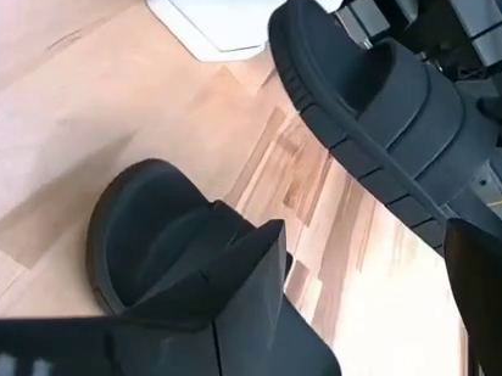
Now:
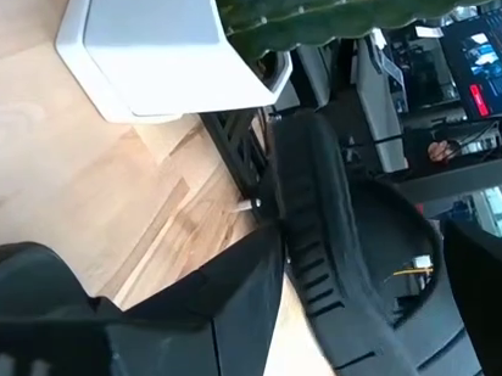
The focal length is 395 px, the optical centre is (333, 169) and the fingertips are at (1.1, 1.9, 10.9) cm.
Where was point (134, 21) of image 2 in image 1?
out of view
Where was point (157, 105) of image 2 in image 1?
[237, 36]
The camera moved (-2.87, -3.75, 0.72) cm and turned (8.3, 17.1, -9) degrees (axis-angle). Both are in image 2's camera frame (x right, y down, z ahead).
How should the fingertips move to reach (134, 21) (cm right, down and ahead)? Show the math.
Same point in image 1: out of view, so can't triangulate
Estimated depth ≈ 28.1 cm
Right of the camera ≈ -14.3 cm
Down from the camera ≈ -10.7 cm
From the fingertips = (right, down, depth) − fingertips = (-14.3, -10.7, 28.1) − (1.1, 1.9, 10.9) = (-15.4, -12.6, 17.2) cm
Is that point where the fingertips would close? no
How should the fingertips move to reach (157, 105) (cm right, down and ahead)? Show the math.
Same point in image 1: (237, 36)
Lens distortion: small
With the camera's turn undone = (237, 36) rotated by (-8.3, -17.1, 9) degrees = (126, 62)
Shift in y = 62 − 105 = -43 px
Pixels from centre = 62 − 169 = -107 px
Depth = (focal length × move down − pixels from centre × move ahead) / shift = (395 × (-3.75) − (-107) × 0.72) / (-43) = (-1481.25 − (-77.04)) / (-43) = -1404.21 / (-43) = 32.7 cm
Right of the camera = (x − centre x) × depth / focal length = (157 − 333) × 32.7 / 395 = -14.6 cm
Down from the camera = (y − centre y) × depth / focal length = (105 − 169) × 32.7 / 395 = -5.3 cm
From the fingertips = (right, down, depth) − fingertips = (-14.6, -5.3, 32.7) − (1.1, 1.9, 10.9) = (-15.7, -7.2, 21.8) cm
Is that point where the fingertips would close? no
